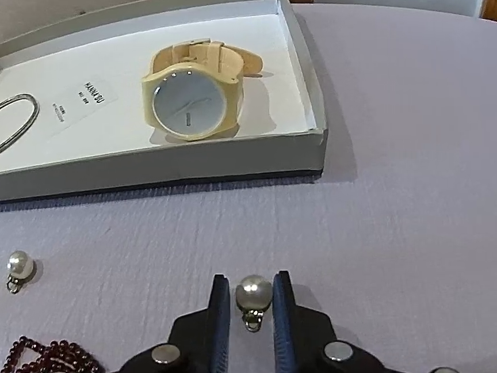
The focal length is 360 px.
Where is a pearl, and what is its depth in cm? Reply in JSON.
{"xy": [252, 292], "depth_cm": 12.8}
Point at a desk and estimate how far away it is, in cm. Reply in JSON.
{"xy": [482, 223], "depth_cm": 13.9}
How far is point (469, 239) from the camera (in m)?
0.135
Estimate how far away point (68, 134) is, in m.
0.197
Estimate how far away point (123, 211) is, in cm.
15.9
